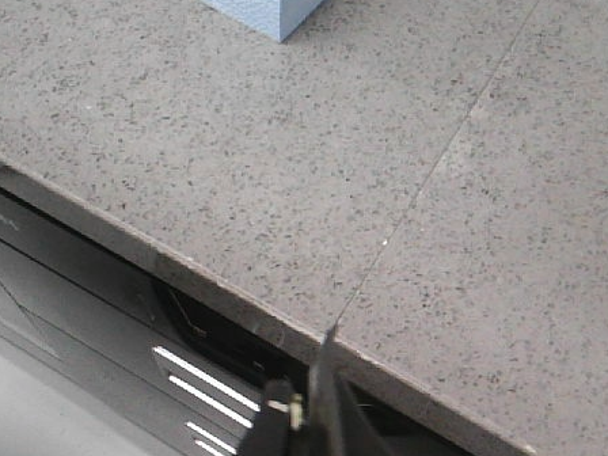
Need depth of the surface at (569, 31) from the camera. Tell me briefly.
It's about 40.8 centimetres away.

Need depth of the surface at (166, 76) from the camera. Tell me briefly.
It's about 37.7 centimetres away.

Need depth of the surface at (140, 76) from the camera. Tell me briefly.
It's about 37.7 centimetres away.

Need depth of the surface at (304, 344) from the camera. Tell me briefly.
It's about 31.0 centimetres away.

